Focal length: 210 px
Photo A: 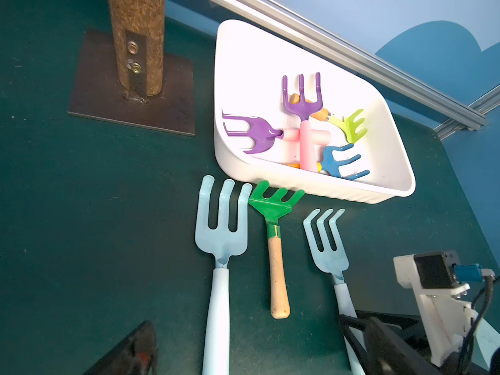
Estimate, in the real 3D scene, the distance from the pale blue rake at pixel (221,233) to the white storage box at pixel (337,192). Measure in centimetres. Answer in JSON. {"estimate_cm": 18.8}
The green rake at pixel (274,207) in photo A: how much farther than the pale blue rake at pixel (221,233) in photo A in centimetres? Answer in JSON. {"estimate_cm": 4.1}
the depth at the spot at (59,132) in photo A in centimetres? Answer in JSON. {"estimate_cm": 24.4}
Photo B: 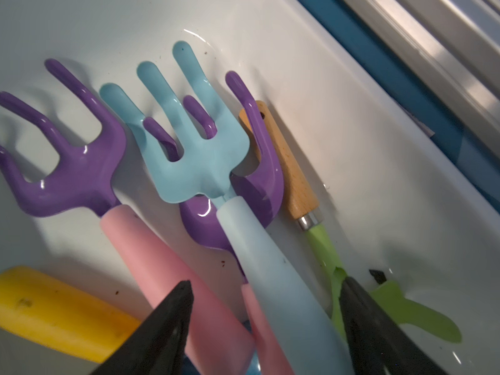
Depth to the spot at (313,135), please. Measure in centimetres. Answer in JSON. {"estimate_cm": 14.1}
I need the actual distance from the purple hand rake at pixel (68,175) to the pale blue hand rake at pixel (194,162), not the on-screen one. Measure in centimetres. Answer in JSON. {"estimate_cm": 7.4}
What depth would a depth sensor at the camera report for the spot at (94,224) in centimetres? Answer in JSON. {"estimate_cm": 13.8}
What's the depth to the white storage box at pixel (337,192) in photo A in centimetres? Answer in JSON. {"estimate_cm": 31.8}
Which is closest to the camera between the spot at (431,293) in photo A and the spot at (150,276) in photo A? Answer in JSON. {"estimate": "spot at (431,293) in photo A"}
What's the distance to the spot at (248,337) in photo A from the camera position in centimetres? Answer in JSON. {"estimate_cm": 22.4}
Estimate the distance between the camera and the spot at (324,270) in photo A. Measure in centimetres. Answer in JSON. {"estimate_cm": 28.4}
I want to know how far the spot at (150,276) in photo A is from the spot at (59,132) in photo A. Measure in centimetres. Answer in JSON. {"estimate_cm": 18.0}
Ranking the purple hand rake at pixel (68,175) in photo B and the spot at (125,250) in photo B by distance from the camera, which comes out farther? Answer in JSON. {"estimate": "purple hand rake at pixel (68,175) in photo B"}
